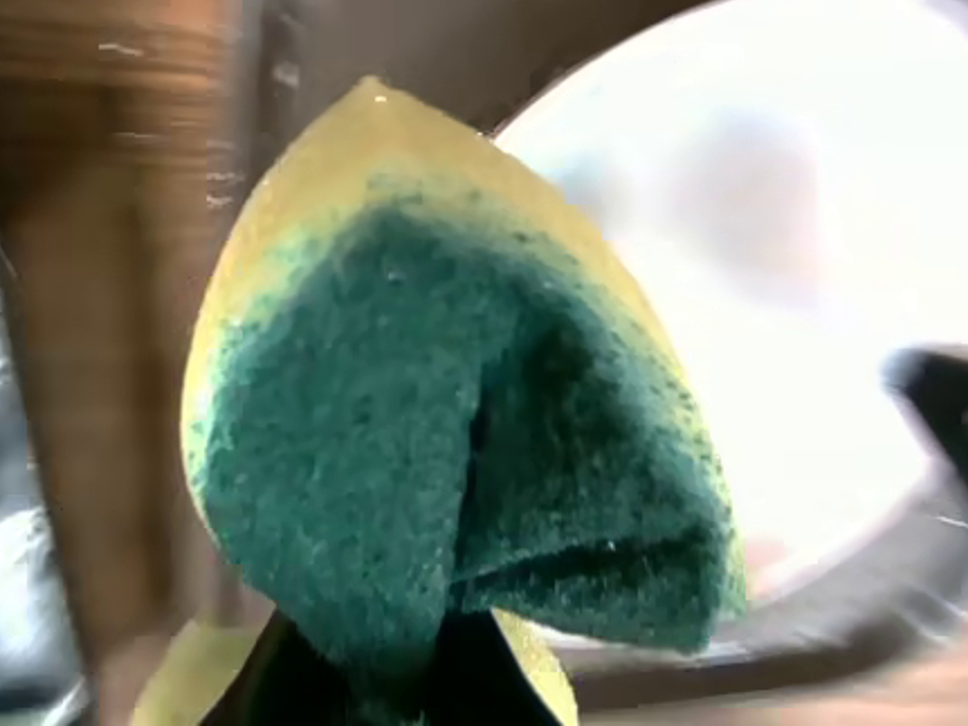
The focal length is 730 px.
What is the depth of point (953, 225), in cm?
19.7
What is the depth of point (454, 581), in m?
0.069
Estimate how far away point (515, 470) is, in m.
0.068
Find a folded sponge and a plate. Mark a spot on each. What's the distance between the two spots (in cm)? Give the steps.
Folded sponge: pixel (454, 457), depth ≈ 6.5 cm
Plate: pixel (836, 255), depth ≈ 19.3 cm
Difference across the image ≈ 11.8 cm
Depth difference = 19.3 - 6.5 = 12.8 cm
Distance = √(difference across the image² + depth difference²) = √(11.8² + 12.8²) = 17.4 cm
